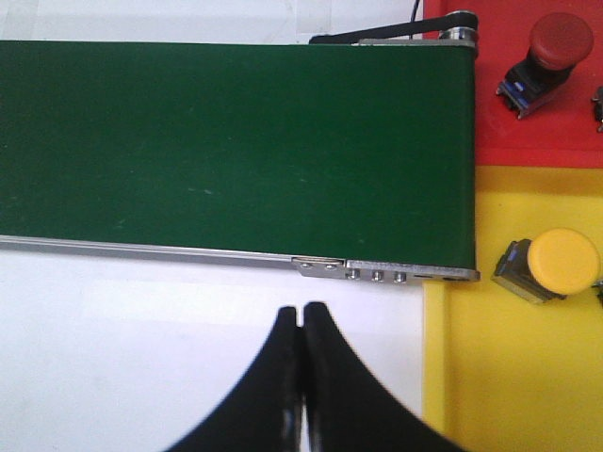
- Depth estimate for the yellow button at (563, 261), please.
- about 262 mm
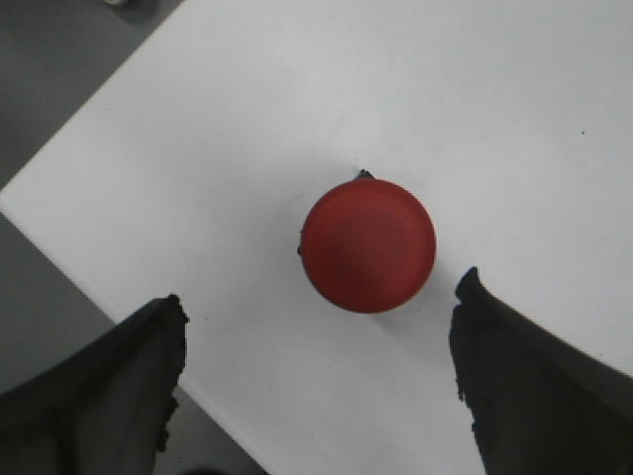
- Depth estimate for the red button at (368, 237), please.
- about 134 mm
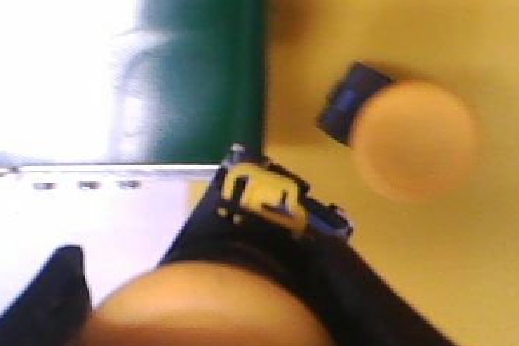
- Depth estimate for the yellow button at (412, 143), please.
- about 221 mm
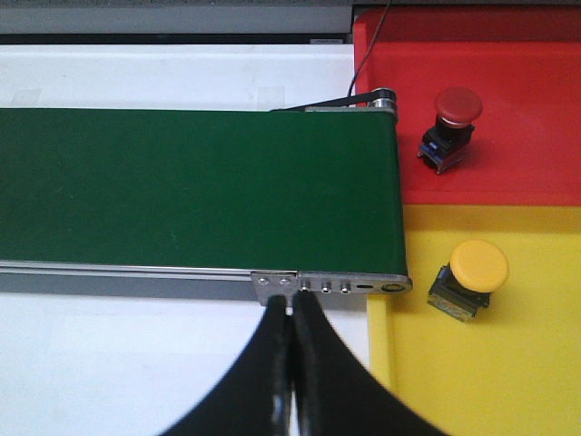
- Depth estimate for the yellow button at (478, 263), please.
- about 302 mm
